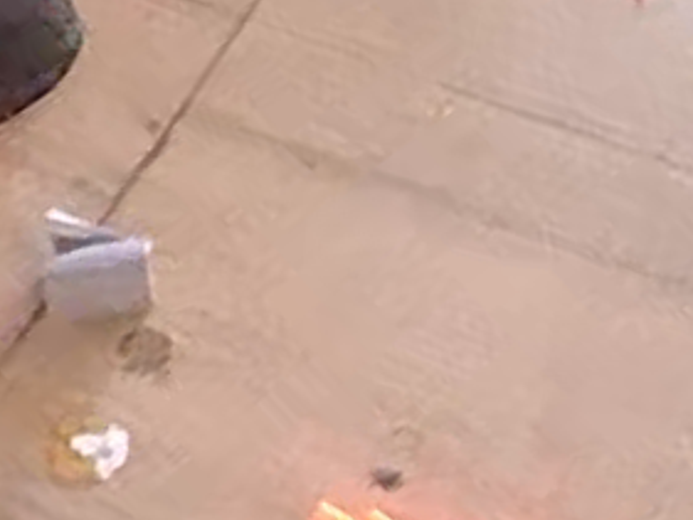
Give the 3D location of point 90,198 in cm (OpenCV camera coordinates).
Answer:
(-11.0, -2.7, 65.4)

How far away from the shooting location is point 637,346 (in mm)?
617

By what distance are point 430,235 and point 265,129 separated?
92 millimetres

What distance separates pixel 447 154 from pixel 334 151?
53mm

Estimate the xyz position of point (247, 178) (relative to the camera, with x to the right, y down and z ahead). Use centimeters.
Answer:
(-4.3, -3.6, 66.0)

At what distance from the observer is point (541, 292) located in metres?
0.634

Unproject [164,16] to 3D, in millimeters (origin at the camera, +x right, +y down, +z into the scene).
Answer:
(-88, -118, 718)

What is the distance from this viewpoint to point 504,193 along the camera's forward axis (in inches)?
26.20

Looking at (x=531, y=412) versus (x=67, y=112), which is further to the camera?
(x=67, y=112)

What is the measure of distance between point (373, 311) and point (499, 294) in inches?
2.14

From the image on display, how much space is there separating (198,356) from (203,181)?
0.085m

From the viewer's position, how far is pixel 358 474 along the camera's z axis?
23.09 inches

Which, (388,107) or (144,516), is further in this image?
(388,107)

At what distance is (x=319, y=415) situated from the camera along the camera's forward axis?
602mm

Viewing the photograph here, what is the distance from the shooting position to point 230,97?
0.682 m

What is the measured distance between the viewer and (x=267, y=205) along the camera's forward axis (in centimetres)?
65.3

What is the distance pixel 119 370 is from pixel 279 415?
0.219 ft

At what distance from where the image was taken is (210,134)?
67.1cm

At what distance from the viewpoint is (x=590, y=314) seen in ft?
2.059

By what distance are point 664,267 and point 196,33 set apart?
0.249m

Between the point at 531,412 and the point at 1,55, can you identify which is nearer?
the point at 531,412
